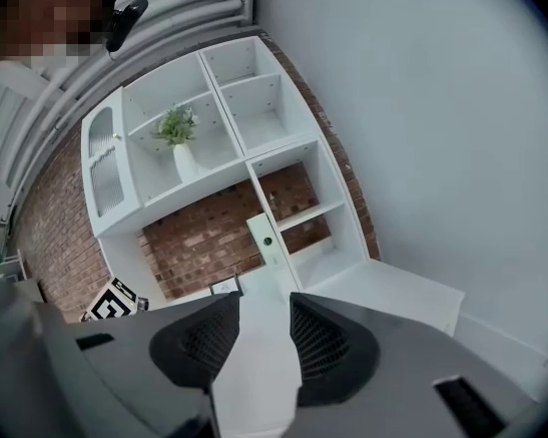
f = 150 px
farther target (point (367, 143), point (281, 82)) = point (367, 143)
less depth (point (163, 204) vs point (303, 211)) = point (163, 204)
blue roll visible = no
plant pixel = (177, 130)
